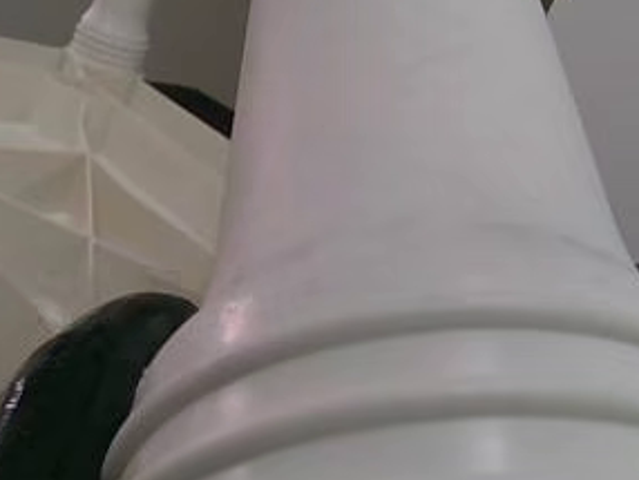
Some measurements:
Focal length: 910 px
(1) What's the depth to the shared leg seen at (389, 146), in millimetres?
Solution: The shared leg seen at (389, 146) sits about 70mm away.
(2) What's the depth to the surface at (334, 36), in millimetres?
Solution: The surface at (334, 36) sits about 81mm away.
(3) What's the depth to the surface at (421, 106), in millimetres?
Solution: The surface at (421, 106) sits about 72mm away.
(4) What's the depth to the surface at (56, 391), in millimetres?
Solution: The surface at (56, 391) sits about 69mm away.
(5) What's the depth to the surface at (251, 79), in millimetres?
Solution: The surface at (251, 79) sits about 87mm away.
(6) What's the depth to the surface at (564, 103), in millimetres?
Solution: The surface at (564, 103) sits about 82mm away.
